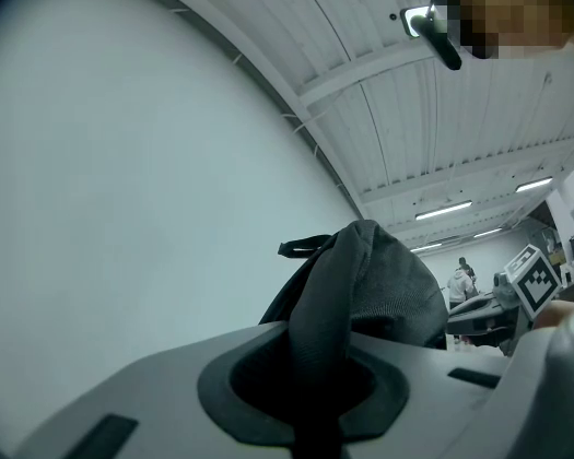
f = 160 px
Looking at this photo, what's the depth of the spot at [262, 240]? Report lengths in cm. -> 75.4
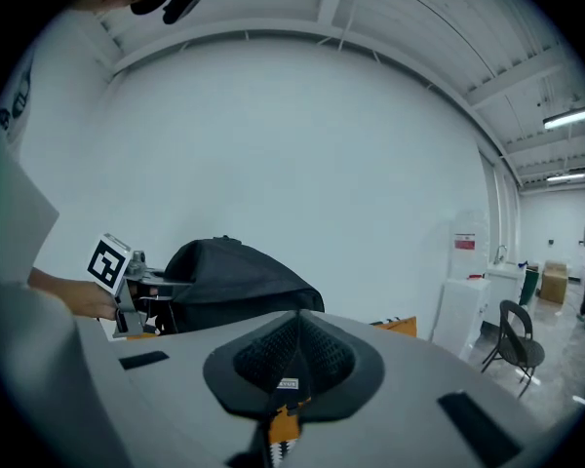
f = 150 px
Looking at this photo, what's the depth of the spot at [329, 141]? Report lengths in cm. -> 73.8
